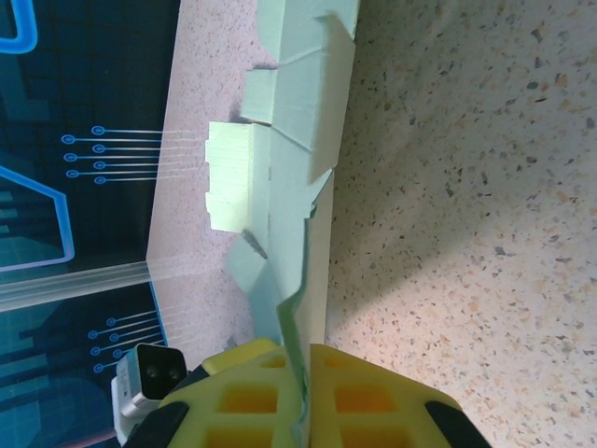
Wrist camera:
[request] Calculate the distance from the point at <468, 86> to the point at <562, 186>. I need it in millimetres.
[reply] 51
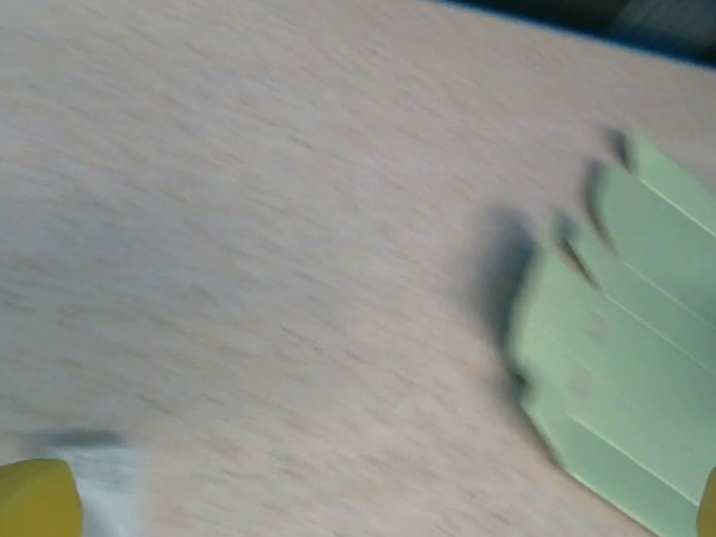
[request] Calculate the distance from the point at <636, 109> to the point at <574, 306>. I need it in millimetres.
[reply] 258
